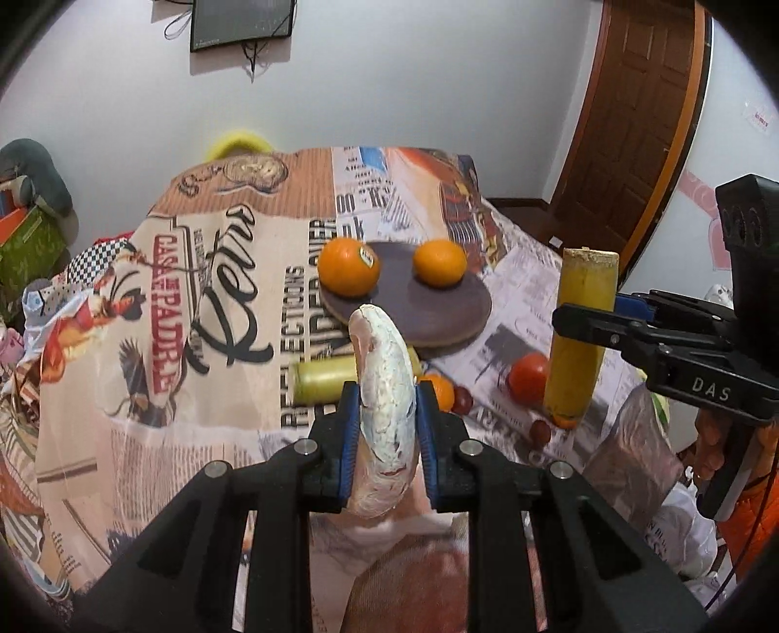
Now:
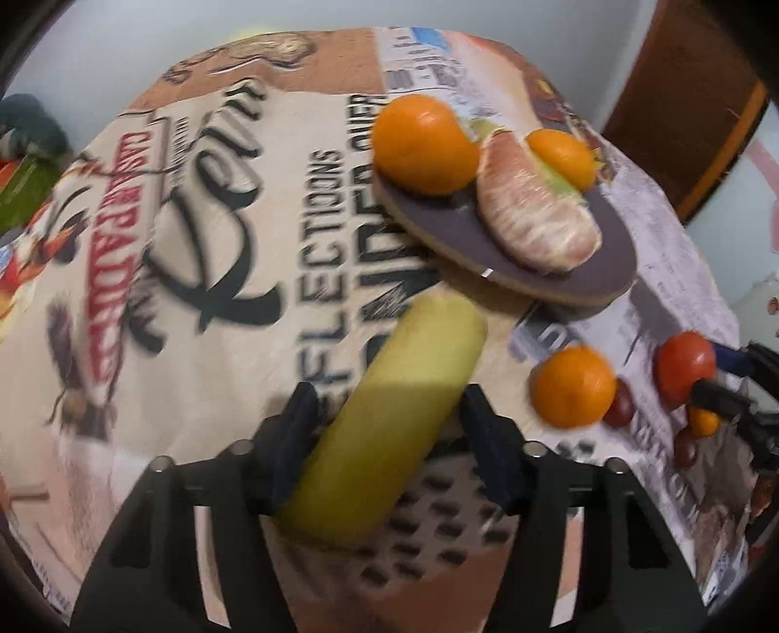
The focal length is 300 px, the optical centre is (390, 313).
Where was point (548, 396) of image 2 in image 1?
hidden
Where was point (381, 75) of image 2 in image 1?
[334, 199]
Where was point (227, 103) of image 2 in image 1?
[230, 227]
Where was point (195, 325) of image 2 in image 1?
[226, 362]
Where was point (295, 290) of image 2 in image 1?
[279, 346]
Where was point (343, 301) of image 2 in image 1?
[303, 352]
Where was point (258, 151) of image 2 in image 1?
[254, 265]
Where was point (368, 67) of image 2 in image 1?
[325, 192]
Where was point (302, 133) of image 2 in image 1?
[280, 253]
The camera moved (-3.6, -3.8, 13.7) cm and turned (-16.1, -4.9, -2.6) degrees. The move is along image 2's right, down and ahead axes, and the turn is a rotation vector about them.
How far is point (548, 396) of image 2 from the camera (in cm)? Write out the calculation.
Same point in image 1: hidden, so can't triangulate
Depth by eye ~ 11.4 cm
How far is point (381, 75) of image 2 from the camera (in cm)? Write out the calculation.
Same point in image 1: (334, 199)
Lens distortion: too large to triangulate
Depth by eye ~ 27.9 cm
